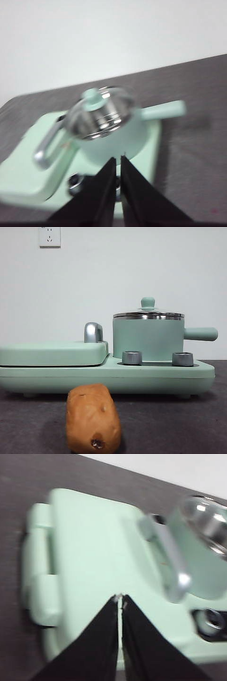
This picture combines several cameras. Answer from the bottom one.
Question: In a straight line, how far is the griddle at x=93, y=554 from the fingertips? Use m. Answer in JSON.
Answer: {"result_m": 0.227}

